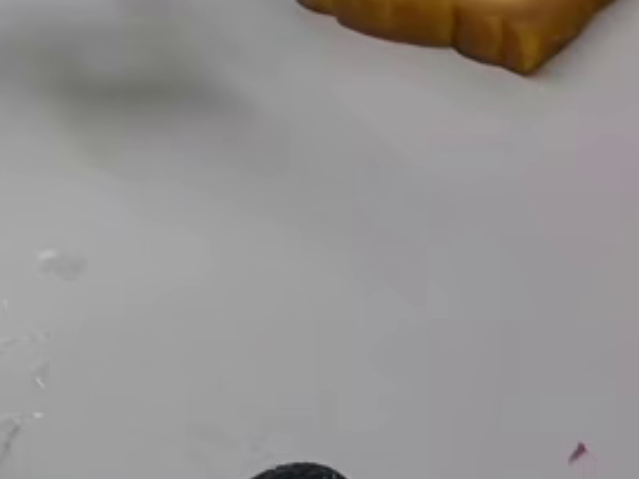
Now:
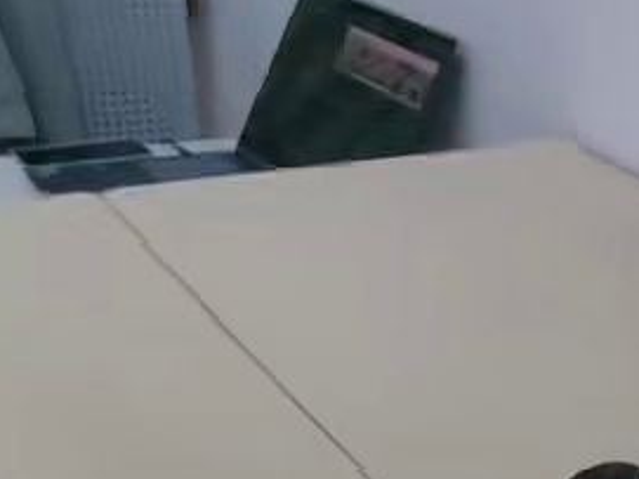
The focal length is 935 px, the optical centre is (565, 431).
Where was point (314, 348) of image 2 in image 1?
out of view
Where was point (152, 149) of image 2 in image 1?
out of view
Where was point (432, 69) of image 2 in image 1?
out of view
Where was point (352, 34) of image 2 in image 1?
out of view
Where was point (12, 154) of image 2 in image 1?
out of view
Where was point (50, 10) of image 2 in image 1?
out of view
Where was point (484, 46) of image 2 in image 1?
out of view
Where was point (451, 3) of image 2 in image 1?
out of view
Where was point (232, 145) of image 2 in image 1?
out of view
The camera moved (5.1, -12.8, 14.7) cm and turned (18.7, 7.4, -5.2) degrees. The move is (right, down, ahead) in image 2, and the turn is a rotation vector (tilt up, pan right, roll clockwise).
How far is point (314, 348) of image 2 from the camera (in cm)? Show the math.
Same point in image 1: out of view, so can't triangulate
Estimated depth ≈ 46.7 cm
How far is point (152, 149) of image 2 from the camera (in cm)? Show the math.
Same point in image 1: out of view, so can't triangulate
Estimated depth ≈ 116.7 cm
